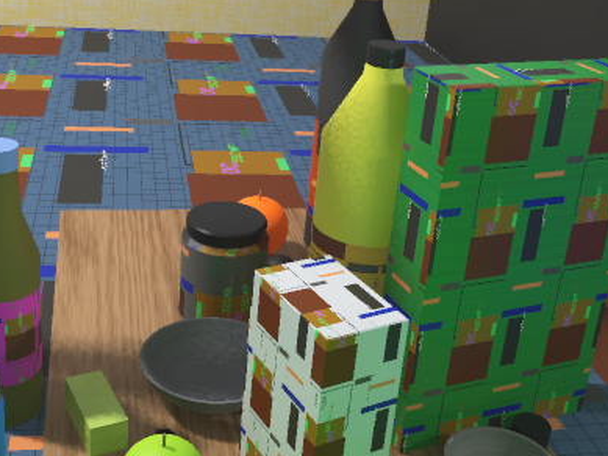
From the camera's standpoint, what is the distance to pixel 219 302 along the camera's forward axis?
33.48 inches

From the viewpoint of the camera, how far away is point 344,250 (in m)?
0.727

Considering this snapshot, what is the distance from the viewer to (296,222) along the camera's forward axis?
111.1 centimetres

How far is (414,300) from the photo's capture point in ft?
2.266

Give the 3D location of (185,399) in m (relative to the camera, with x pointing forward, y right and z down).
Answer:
(0.722, -0.095, 0.135)

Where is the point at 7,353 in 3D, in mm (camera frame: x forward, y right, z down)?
(692, -229, 97)

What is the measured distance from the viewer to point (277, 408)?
0.639 meters

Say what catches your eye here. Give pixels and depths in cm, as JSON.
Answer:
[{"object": "block", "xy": [96, 414], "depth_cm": 70.4}, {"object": "bowl", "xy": [199, 363], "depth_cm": 81.8}, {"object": "bottle", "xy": [3, 285], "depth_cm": 66.5}]

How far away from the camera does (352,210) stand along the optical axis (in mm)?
710

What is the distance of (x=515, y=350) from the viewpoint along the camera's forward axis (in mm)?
748

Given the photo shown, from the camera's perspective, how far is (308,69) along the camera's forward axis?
1.752 meters
